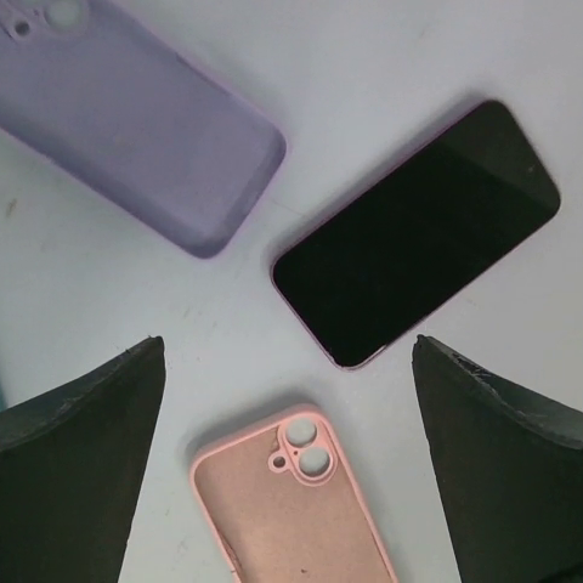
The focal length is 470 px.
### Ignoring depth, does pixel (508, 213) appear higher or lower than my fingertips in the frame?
higher

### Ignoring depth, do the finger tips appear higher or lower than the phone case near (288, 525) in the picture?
higher

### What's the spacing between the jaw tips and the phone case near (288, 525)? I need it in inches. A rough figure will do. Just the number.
6

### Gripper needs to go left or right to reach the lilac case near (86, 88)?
left

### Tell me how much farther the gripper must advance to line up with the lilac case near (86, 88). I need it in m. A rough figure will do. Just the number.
0.12

